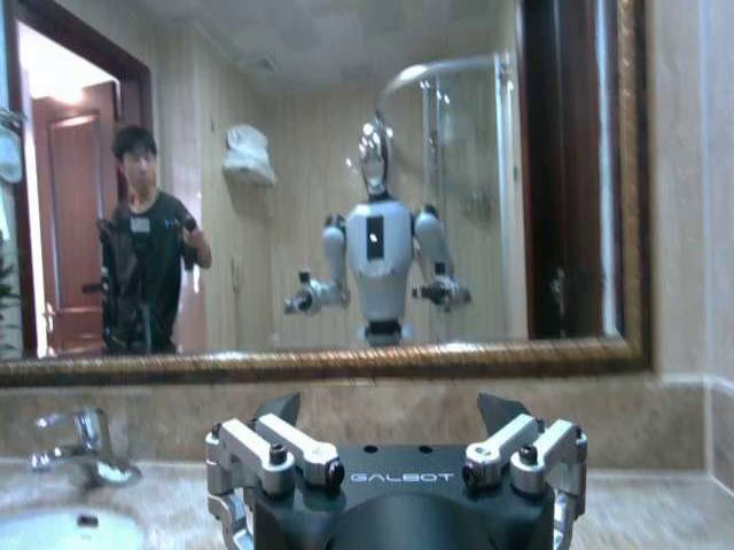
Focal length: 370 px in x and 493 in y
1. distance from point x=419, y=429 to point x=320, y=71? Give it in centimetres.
192.9 centimetres
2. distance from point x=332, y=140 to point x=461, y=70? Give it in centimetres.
103.0 centimetres
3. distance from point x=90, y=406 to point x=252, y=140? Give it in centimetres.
223.1 centimetres
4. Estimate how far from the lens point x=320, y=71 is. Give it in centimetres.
220.8 centimetres
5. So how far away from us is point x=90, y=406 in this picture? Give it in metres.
0.846 metres
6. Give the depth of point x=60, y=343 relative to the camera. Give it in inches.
87.7 inches
